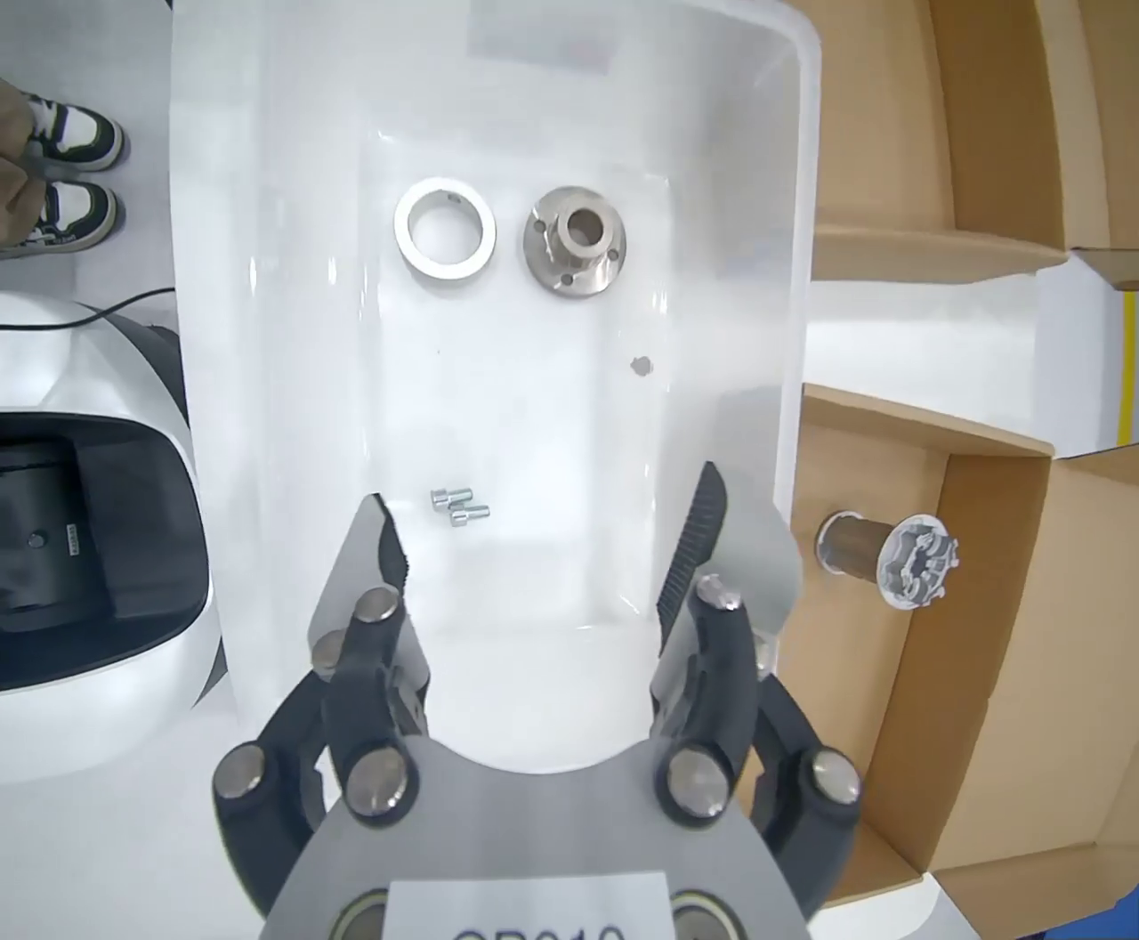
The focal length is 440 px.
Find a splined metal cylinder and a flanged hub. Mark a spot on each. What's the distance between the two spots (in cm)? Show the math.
Splined metal cylinder: at (891, 550), depth ≈ 24.7 cm
Flanged hub: at (577, 244), depth ≈ 21.8 cm
Difference across the image ≈ 24.5 cm
Depth difference = 24.7 − 21.8 = 2.9 cm
Straight-line distance = √(difference across the image² + depth difference²) = √(24.5² + 2.9²) = 24.7 cm
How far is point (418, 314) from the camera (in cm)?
23.3
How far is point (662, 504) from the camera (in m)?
0.263
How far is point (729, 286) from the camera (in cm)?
20.2
